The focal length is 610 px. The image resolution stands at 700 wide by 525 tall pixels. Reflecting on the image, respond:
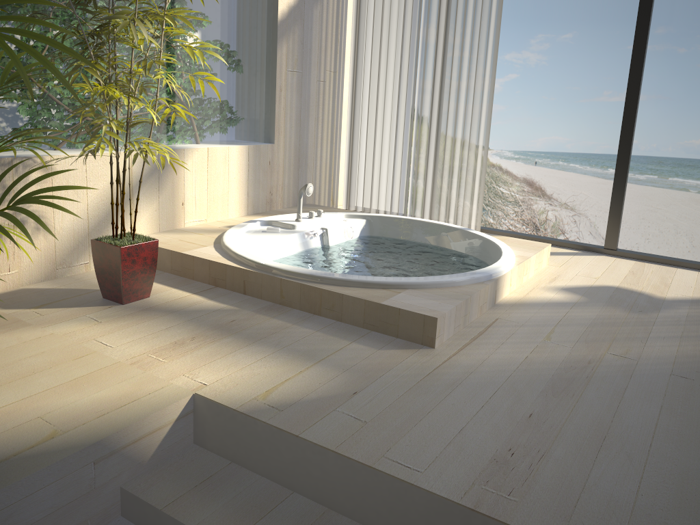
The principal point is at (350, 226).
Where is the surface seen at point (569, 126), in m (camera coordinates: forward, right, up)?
(13.41, 4.85, 2.20)

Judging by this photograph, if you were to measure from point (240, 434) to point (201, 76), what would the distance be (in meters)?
2.39

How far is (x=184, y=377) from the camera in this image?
1975 millimetres

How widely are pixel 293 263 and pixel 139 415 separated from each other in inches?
64.8

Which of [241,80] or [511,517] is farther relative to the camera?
[241,80]

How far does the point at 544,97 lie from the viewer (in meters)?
13.4

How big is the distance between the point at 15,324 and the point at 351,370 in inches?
52.0

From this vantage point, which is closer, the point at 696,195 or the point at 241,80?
the point at 241,80

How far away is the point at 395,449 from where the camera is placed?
64.3 inches

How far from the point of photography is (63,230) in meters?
2.92

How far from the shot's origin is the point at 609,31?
1284cm

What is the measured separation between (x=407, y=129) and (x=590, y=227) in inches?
410

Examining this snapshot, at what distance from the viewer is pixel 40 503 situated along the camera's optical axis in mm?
1482

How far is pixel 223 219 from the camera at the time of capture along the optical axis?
3.84 meters

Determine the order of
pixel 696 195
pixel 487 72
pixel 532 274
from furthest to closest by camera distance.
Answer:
1. pixel 696 195
2. pixel 487 72
3. pixel 532 274

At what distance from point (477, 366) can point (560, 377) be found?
0.95ft

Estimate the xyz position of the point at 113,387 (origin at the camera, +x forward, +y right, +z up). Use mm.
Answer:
(1887, -739, -502)

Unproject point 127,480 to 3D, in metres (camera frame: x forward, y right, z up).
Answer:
(1.70, -0.63, -0.72)

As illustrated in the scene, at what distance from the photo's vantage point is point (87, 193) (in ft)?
9.84

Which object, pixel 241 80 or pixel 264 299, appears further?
pixel 241 80

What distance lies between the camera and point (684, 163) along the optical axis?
41.6 ft

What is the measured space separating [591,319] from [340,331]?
1.17 m

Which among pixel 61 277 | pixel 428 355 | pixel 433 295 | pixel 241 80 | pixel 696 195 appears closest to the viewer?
pixel 428 355
